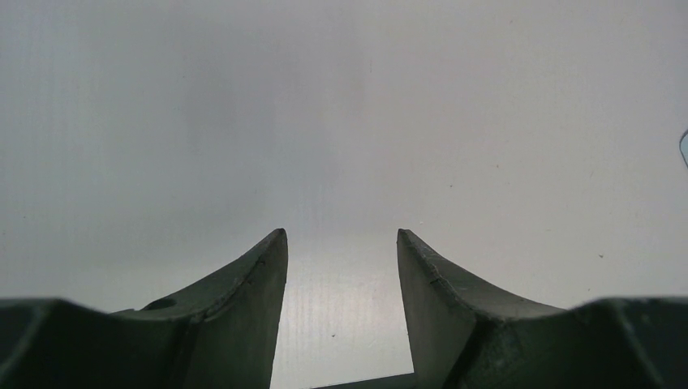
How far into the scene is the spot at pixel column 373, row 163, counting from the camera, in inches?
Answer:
roughly 8.2 in
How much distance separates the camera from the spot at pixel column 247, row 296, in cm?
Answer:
roughly 8.6 cm
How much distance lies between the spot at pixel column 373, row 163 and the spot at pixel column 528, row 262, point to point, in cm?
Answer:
roughly 13.5 cm
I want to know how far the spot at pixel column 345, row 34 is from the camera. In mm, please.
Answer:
roughly 197 mm
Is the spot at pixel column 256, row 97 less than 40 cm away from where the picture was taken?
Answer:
yes
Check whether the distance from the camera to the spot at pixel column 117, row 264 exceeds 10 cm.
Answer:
yes
